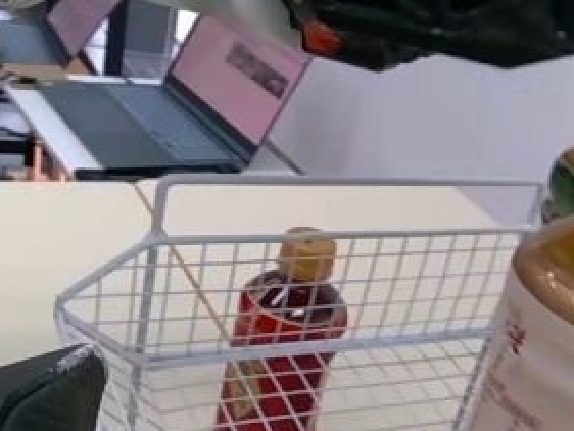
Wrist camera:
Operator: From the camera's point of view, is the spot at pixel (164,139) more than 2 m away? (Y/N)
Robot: N
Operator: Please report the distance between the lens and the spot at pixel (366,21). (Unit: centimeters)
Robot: Around 18.7 cm
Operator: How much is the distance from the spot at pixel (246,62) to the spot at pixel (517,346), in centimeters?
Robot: Around 108.8 cm
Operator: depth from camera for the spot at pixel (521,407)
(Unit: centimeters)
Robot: Around 18.5 cm
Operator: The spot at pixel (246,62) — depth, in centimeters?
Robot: Around 123.6 cm
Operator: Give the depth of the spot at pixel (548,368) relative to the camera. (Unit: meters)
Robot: Around 0.177 m
